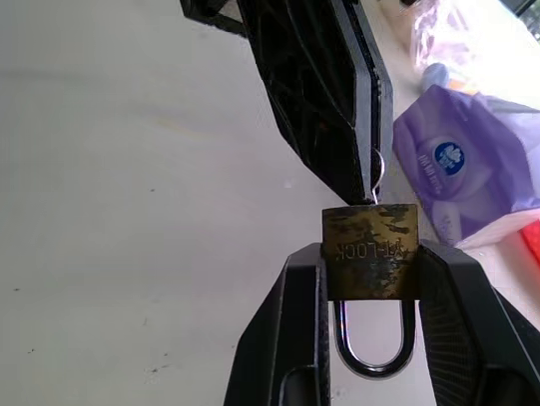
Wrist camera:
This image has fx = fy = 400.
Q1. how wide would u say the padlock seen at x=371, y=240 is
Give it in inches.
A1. ~0.9 inches

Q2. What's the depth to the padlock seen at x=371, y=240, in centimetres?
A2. ~9.4 centimetres

